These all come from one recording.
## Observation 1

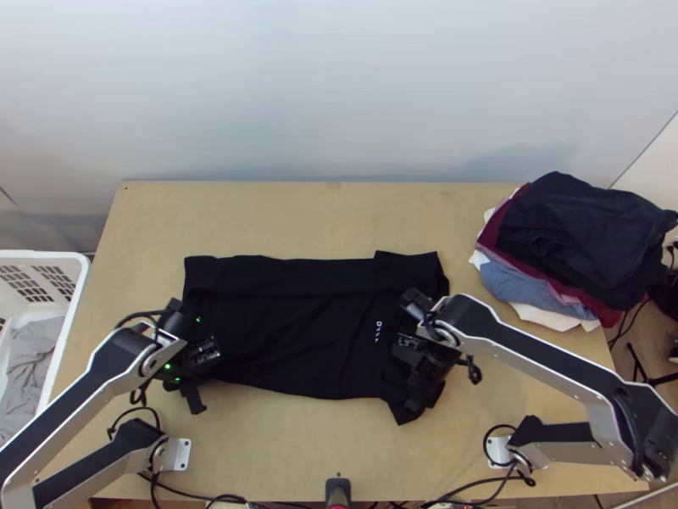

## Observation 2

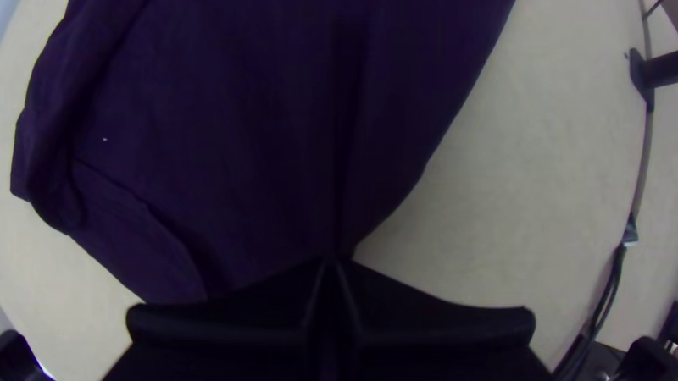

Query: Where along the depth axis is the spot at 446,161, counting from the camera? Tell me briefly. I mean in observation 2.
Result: 15.4 cm.
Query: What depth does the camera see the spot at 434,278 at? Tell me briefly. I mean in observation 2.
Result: Close to 15.7 cm.
